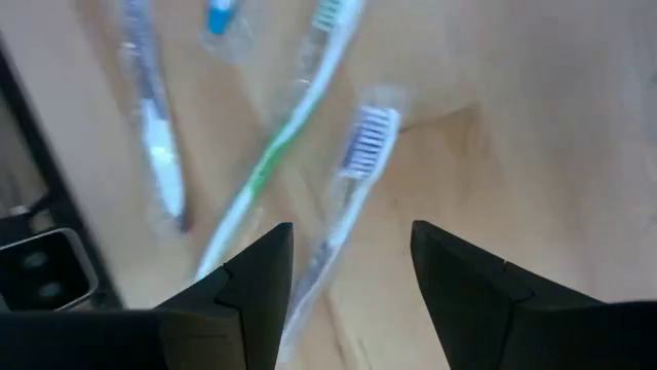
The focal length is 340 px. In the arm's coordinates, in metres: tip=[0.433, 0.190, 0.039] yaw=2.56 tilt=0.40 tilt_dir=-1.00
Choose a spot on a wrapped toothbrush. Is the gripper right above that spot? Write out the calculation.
Wrapped toothbrush: at (344, 195)
Spot straight below the gripper: (385, 206)
Offset right in the picture ≈ -0.019 m
Offset up in the picture ≈ 0.003 m
Picture right, in the arm's axes = (cos(yaw), sin(yaw)) = (cos(2.56), sin(2.56)) = (-0.836, 0.549)
Picture up, in the arm's axes = (-sin(yaw), cos(yaw)) = (-0.549, -0.836)
Move = offset right · picture right + offset up · picture up = -0.019 · (-0.836, 0.549) + 0.003 · (-0.549, -0.836) = (0.014, -0.013) m
New position = tip + move = (0.433, 0.190) + (0.014, -0.013) = (0.447, 0.177) m
Length of the move = √(0.014² + (-0.013)²) = 0.019 m
Lined up (within 0.02 m)? 0.019 < 0.02, so yes
